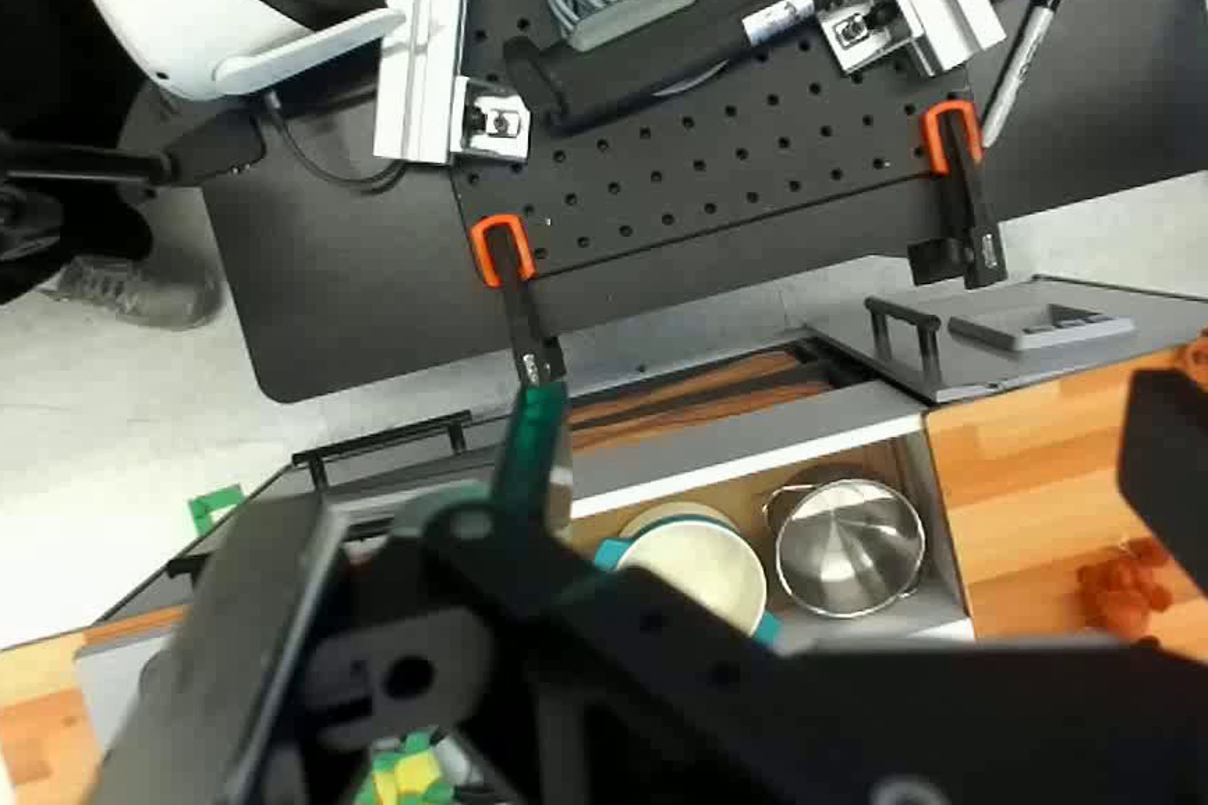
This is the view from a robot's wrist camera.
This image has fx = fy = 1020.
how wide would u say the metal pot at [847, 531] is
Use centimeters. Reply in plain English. Side to side, the width of the metal pot at [847, 531] is about 12.4 cm.
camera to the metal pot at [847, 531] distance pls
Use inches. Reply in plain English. Looking through the camera, the metal pot at [847, 531] is about 33.2 in away.
